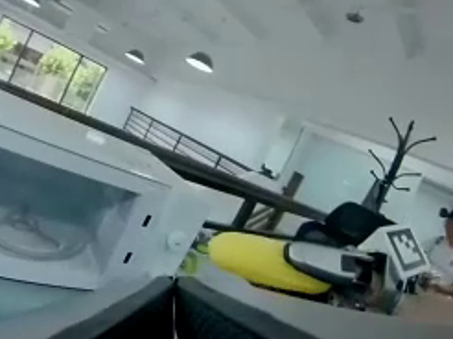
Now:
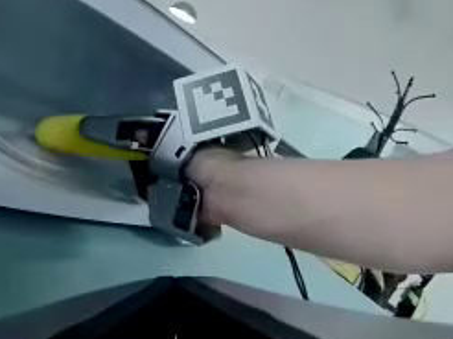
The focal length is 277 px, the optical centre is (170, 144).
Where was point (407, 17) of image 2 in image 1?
[420, 51]
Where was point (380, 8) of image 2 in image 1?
[391, 44]
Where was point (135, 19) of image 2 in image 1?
[58, 160]
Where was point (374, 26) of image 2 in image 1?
[388, 63]
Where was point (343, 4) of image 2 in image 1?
[354, 44]
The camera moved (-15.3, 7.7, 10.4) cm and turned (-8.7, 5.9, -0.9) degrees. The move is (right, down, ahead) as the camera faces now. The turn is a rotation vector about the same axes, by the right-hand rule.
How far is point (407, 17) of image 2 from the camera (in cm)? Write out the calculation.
Same point in image 1: (420, 51)
Lens distortion: too large to triangulate
Depth ~ 304.8 cm
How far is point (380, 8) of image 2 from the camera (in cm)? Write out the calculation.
Same point in image 1: (391, 44)
Lens distortion: too large to triangulate
Depth ~ 321.6 cm
